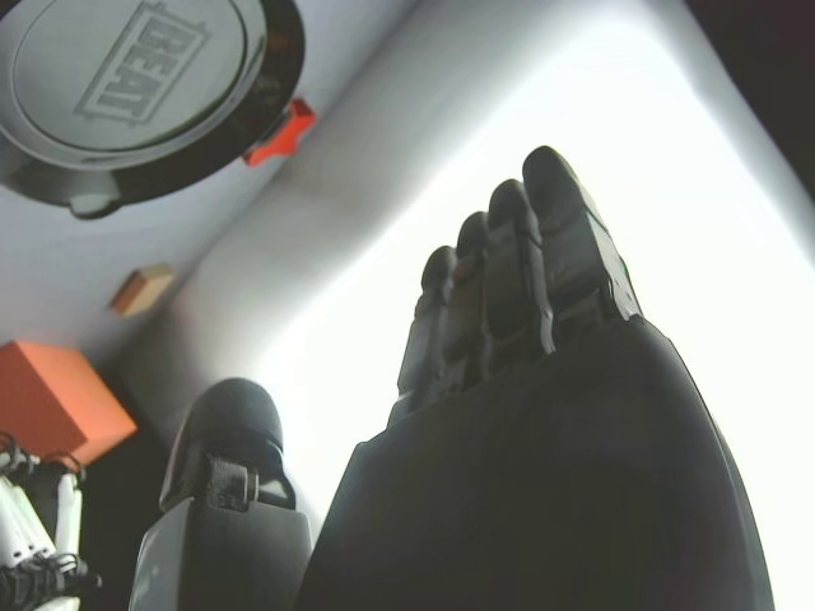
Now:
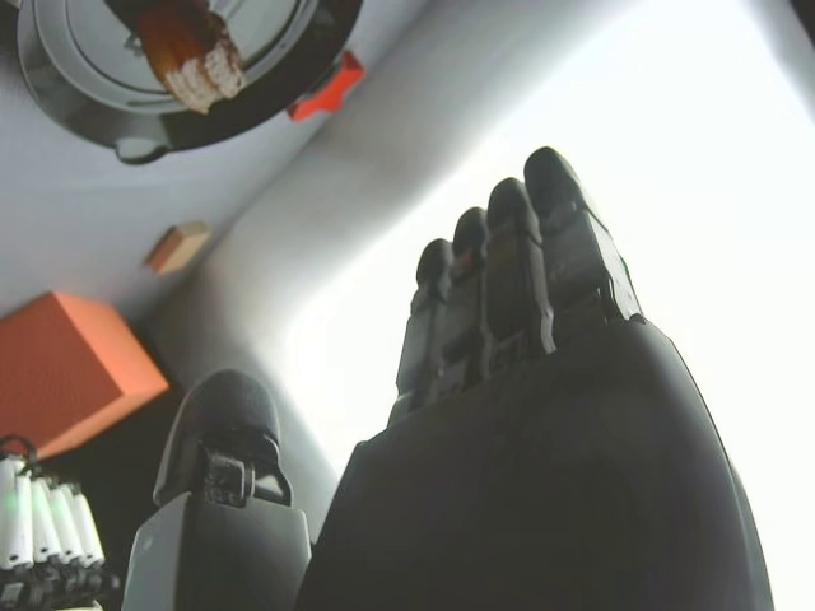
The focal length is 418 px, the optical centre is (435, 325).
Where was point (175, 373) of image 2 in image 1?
[146, 414]
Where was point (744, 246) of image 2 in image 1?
[684, 264]
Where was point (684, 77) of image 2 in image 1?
[614, 111]
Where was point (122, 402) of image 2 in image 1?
[87, 448]
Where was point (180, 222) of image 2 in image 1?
[143, 265]
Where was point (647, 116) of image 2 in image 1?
[584, 149]
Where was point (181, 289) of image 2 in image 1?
[149, 330]
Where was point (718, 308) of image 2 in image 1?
[667, 323]
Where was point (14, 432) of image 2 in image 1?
out of view
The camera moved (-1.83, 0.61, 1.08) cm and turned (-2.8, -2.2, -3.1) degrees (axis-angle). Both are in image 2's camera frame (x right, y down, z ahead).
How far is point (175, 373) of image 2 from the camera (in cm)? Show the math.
In image 1: (146, 414)
Lens distortion: small
Corrected for the turn = (146, 414) rotated by (2.8, 2.2, 3.1) degrees = (168, 376)
Shift in x = 168 - 175 = -7 px, too small to triangulate
Estimated depth: about 55.6 cm
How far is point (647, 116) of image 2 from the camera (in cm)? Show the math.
In image 1: (584, 149)
Lens distortion: small
Corrected for the turn = (584, 149) rotated by (2.8, 2.2, 3.1) degrees = (616, 131)
Shift in x = 616 - 647 = -31 px
Pixels from centre = 616 - 435 = 181 px
Depth = (focal length * move right - pixels from centre * move ahead) / shift = (418 * (-1.83) - 181 * 1.08) / (-31) = (-764.94 - 195.48) / (-31) = -960.42 / (-31) = 31.0 cm
